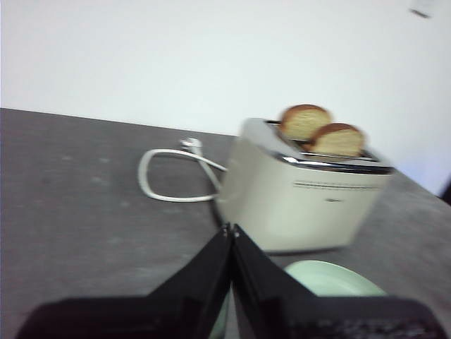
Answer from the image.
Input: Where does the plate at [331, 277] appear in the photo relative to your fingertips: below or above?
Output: The plate at [331, 277] appears below the fingertips in the photo.
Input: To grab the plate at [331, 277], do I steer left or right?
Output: right
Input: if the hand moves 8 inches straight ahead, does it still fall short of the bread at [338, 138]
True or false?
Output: True
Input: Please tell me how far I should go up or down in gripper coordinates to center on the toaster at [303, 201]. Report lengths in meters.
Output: Move 0.130 meters down.
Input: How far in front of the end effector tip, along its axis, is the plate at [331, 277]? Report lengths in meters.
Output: The plate at [331, 277] is 0.287 meters ahead.
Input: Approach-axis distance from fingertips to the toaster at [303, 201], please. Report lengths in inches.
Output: I'd say 11.6 inches.
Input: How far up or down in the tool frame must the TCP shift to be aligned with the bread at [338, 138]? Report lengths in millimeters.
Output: Go 47 millimeters down.
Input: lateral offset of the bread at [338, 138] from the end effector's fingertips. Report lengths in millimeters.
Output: Just about 154 millimeters to the right.
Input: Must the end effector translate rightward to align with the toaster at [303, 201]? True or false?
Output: True
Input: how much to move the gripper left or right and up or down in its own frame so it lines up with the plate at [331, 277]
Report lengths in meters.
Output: It's 0.154 meters to the right and 0.255 meters down.
